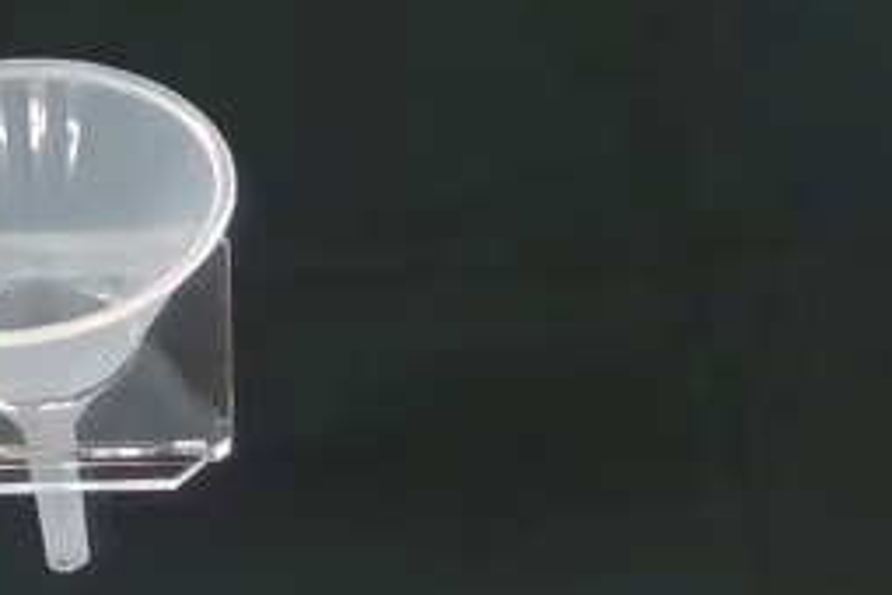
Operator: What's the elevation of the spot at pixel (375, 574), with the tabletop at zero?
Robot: 0.0 inches.
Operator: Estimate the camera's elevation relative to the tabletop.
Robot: 18.7 inches.
